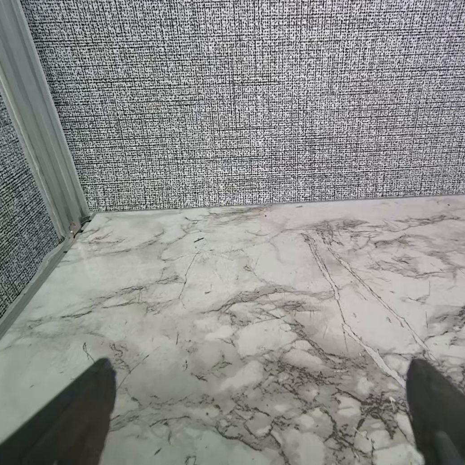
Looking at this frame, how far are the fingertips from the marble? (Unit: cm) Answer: 22.6 cm
